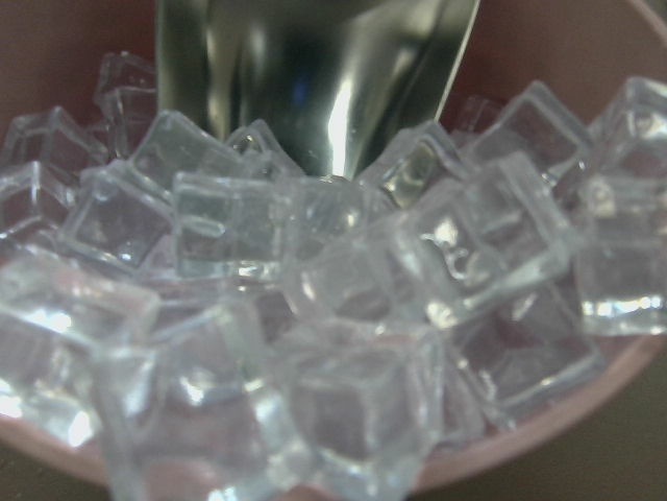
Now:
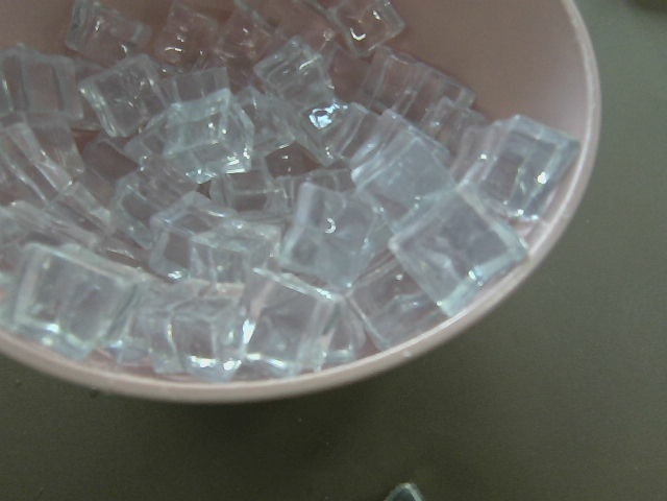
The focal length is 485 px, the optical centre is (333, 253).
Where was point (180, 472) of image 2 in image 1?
out of view
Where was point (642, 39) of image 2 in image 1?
out of view
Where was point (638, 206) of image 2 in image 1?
out of view
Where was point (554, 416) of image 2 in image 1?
out of view
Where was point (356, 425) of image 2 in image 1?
out of view
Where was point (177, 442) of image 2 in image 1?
out of view
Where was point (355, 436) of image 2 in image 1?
out of view
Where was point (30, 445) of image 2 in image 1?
out of view
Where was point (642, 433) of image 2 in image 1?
out of view
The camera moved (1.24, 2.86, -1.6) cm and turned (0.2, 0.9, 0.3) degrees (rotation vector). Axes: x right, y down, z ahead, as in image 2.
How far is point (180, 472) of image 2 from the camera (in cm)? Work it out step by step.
Match in image 1: out of view, so can't triangulate
Estimated depth ~ 17.7 cm
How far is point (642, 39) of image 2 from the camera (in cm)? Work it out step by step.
Match in image 1: out of view, so can't triangulate
Estimated depth ~ 28.0 cm
